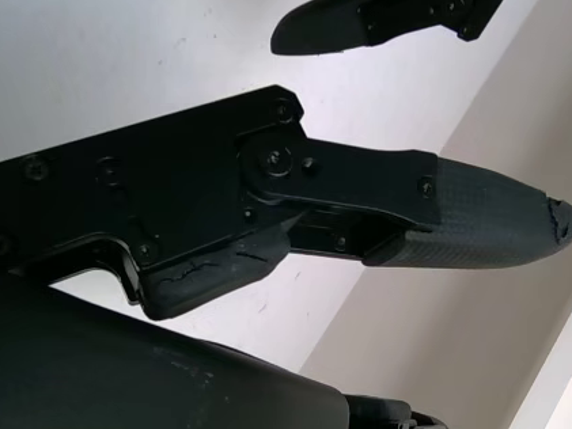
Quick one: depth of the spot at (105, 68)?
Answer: ~236 mm.
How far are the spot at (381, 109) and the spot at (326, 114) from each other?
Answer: ~110 mm.
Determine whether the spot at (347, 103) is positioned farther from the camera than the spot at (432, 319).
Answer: No.
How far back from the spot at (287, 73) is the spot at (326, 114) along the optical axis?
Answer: ~72 mm.
